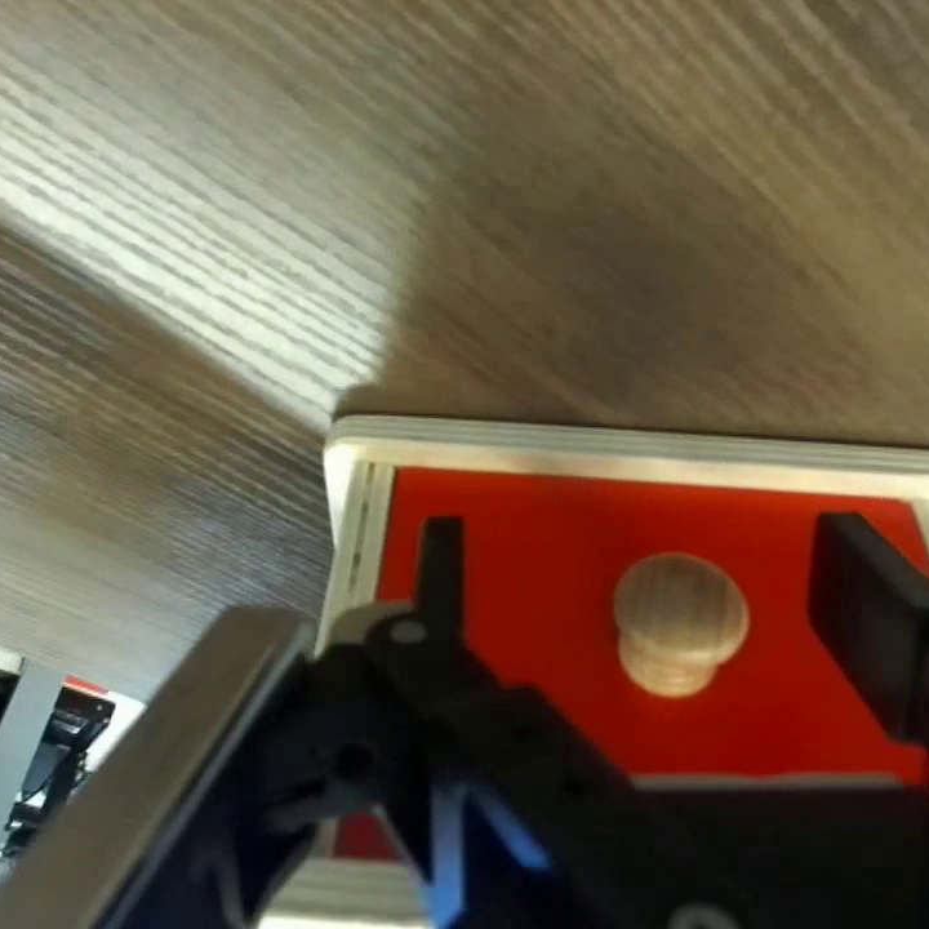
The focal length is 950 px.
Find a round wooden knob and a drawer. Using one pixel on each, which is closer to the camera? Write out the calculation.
Round wooden knob: at (680, 617), depth ≈ 17.5 cm
Drawer: at (568, 581), depth ≈ 20.0 cm
Depths: 17.5 < 20.0
Closer: round wooden knob
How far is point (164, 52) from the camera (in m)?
0.165
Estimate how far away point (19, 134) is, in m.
0.179
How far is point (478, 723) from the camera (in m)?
0.095
